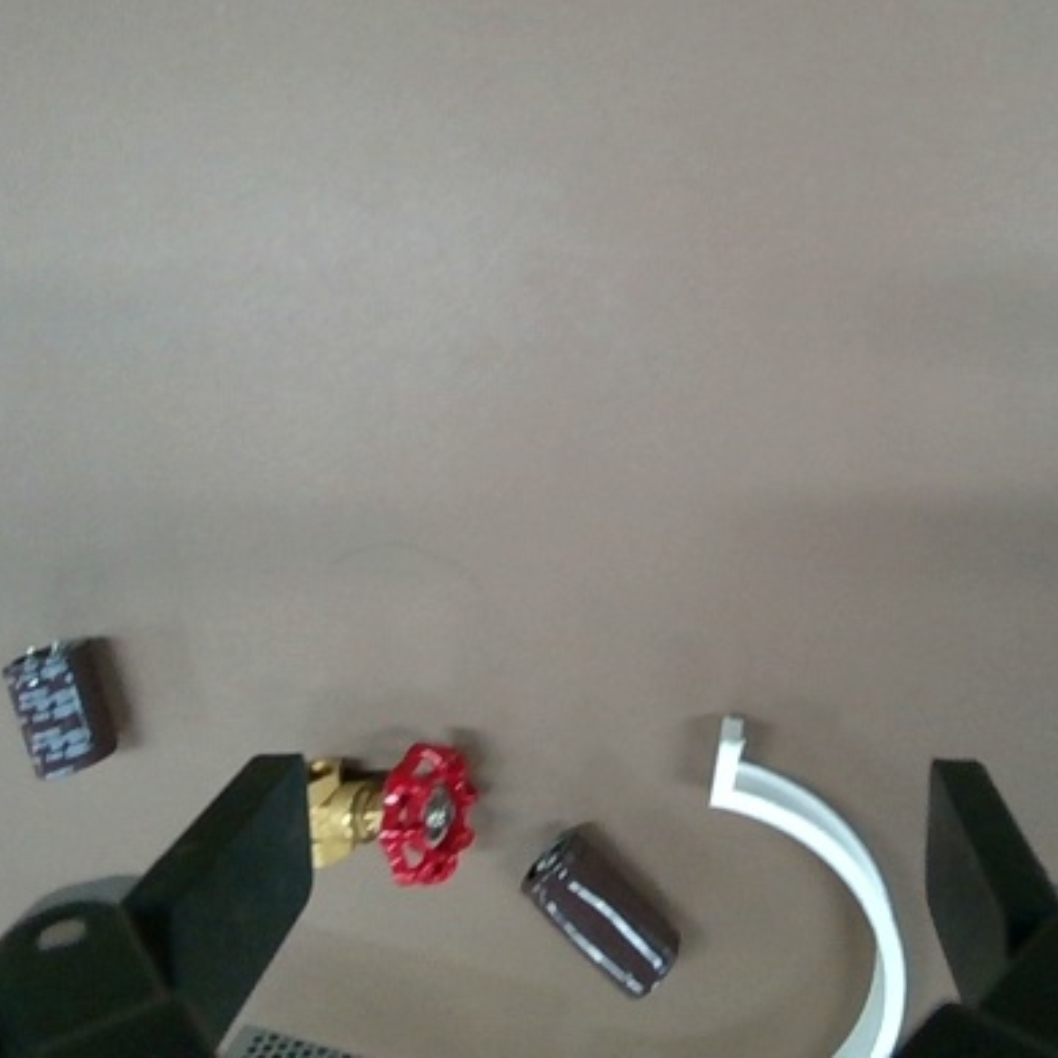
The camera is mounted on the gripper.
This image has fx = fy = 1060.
After a left-right flip of the image, is the red-handled valve to the left or right of the dark capacitor?
Right
Camera's view: is rightward or leftward the way to push the dark capacitor so it ends up touching the red-handled valve?
Leftward
